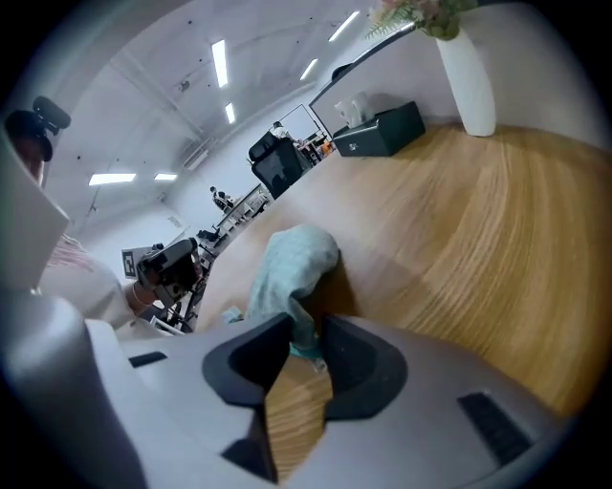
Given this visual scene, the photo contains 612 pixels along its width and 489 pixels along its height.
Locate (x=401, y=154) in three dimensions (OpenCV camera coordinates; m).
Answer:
(0.197, -0.179, 0.237)

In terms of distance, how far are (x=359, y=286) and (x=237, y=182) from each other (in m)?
5.627

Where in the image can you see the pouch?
(293, 264)

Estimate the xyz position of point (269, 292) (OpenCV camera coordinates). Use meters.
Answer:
(-0.032, 0.046, 0.122)

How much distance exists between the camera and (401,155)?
0.771ft

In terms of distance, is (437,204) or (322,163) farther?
(322,163)

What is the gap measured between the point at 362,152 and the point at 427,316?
14.98 inches

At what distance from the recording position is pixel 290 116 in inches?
121.50

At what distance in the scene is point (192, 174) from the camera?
4.029 metres

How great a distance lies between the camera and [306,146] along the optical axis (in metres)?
3.200

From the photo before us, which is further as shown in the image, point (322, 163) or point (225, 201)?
point (225, 201)

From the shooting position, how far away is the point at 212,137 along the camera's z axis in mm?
3662

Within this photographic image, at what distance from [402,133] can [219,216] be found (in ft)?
18.920

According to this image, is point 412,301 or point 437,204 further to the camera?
point 437,204

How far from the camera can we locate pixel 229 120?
332.8cm

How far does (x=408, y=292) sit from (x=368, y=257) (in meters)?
0.056

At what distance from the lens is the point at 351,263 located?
0.508ft

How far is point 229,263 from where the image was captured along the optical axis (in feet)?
1.404
